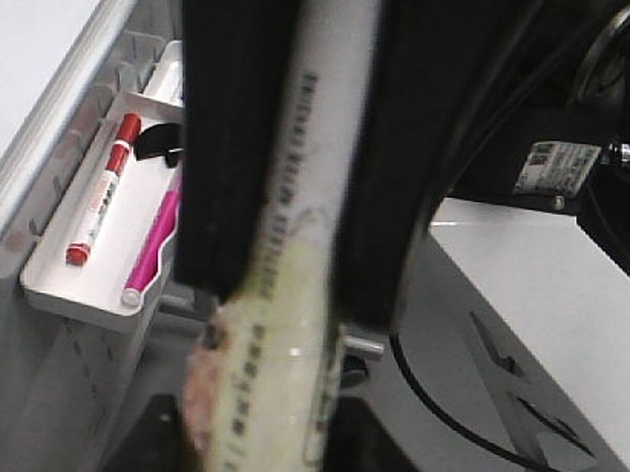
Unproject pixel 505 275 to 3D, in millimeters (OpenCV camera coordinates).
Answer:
(116, 24, 476)

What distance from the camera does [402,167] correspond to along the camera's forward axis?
82mm

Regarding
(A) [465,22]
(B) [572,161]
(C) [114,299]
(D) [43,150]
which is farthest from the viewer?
(C) [114,299]

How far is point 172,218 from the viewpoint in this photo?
1.788 feet

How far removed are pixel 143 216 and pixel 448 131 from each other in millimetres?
493

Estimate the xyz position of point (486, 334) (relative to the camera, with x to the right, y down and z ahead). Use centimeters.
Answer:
(11.0, 6.4, 49.9)

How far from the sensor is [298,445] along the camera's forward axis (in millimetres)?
88

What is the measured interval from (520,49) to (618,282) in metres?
0.432

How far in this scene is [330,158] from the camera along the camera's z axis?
0.270ft

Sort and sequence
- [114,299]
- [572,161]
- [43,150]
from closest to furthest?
1. [43,150]
2. [572,161]
3. [114,299]

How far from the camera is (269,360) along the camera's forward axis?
0.086 metres

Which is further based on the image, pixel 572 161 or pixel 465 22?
pixel 572 161

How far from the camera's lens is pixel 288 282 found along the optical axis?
83 millimetres

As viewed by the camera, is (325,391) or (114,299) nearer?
(325,391)

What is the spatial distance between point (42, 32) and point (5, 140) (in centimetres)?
7.0

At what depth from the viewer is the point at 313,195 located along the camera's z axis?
82 mm

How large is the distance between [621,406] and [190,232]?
426 millimetres

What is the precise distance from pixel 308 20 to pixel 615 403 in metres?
0.428

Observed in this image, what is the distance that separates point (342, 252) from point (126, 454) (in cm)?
3.7

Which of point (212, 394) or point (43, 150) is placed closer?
point (212, 394)

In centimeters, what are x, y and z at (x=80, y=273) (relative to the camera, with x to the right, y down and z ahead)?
(-16.2, 2.6, 51.3)

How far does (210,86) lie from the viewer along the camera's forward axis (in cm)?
8.2

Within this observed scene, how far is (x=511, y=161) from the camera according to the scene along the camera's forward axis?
1.484 ft
